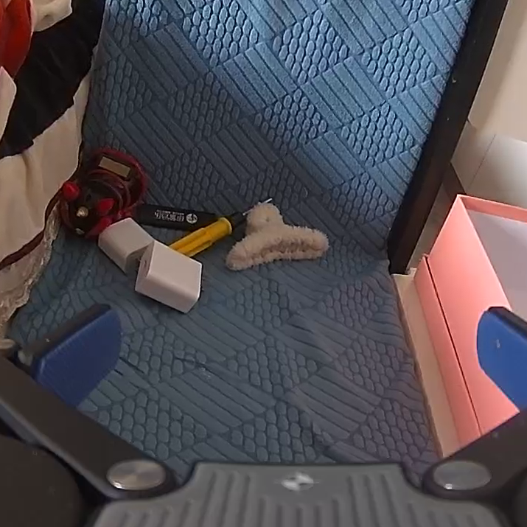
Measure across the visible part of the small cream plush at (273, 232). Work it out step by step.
Real size ≈ 6.0 cm
Opposite edges: (269, 202), (278, 259)
Size in pixels = √((278 - 269)² + (259 - 202)²) = 58 px
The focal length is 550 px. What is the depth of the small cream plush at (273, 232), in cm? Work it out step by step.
Distance from the camera = focal length × real size / size in pixels = 550 × 6.0 / 58 = 56.9 cm
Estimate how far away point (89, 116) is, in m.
0.54
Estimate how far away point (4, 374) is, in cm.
8.0
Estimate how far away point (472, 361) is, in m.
0.45
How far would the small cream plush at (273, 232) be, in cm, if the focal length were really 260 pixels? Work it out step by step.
Distance from the camera = focal length × real size / size in pixels = 260 × 6.0 / 58 = 26.9 cm
